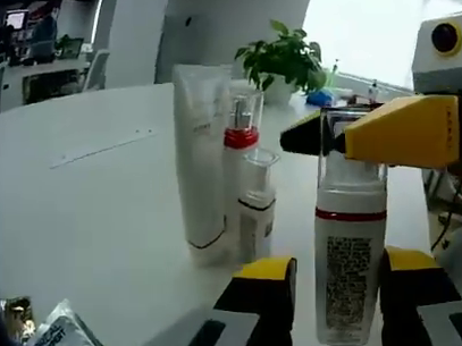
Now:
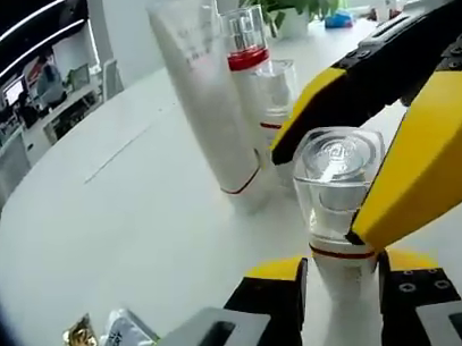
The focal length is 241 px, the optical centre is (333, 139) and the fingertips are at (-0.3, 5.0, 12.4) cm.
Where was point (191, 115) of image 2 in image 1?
[181, 171]
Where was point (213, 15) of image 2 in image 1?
[224, 94]
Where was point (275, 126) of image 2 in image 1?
[249, 206]
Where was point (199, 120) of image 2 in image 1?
[186, 178]
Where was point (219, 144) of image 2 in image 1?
[197, 203]
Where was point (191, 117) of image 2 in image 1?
[181, 173]
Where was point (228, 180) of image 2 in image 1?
[195, 235]
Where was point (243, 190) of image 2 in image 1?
[206, 247]
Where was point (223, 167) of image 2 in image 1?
[194, 223]
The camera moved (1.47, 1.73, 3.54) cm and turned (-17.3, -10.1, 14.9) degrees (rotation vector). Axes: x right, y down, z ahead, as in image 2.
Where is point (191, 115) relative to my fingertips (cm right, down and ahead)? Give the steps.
Same point in image 1: (181, 171)
Lens distortion: significant, but it mostly cancels in the depth
Corrected for the turn = (181, 171) rotated by (17.3, 10.1, -14.9) degrees = (239, 128)
Shift in x = 239 - 191 = 48 px
Pixels from centre = 239 - 333 = -94 px
Depth = (focal length * move right - pixels from centre * move ahead) / shift = (241 * 1.47 - (-94) * 3.54) / 48 = (354.27 - (-332.76)) / 48 = 687.03 / 48 = 14.3 cm
Right of the camera ~ -9.7 cm
Down from the camera ~ -1.7 cm
From the fingertips = (right, down, depth) - fingertips = (-9.7, -1.7, 14.3) - (-0.3, 5.0, 12.4) = (-9.4, -6.7, 1.9) cm
Would closing now pinch that exact spot? no
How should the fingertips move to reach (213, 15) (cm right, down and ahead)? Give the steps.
Same point in image 1: (224, 94)
Lens distortion: too large to triangulate
Estimated depth ~ 13.8 cm
Right of the camera ~ -8.5 cm
Down from the camera ~ -8.8 cm
From the fingertips = (right, down, depth) - fingertips = (-8.5, -8.8, 13.8) - (-0.3, 5.0, 12.4) = (-8.2, -13.8, 1.4) cm
Would closing now pinch that exact spot? no
